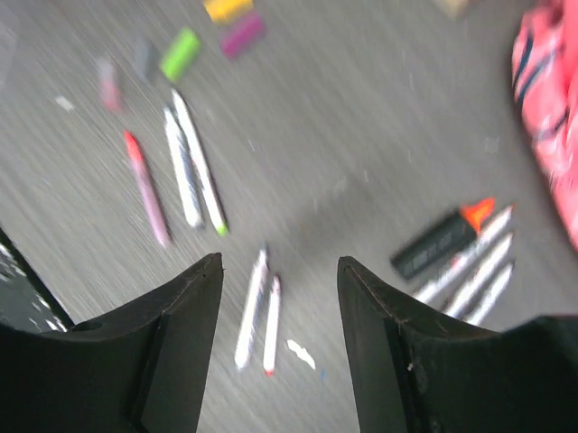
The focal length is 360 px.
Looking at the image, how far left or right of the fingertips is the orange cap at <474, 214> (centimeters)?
Looks like 16.1 cm right.

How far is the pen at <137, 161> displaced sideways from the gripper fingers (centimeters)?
Best guess: 12.5 cm left.

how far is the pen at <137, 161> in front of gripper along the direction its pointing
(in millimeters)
The pen at <137, 161> is 153 mm ahead.

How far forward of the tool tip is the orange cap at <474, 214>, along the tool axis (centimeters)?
Roughly 11.1 cm.

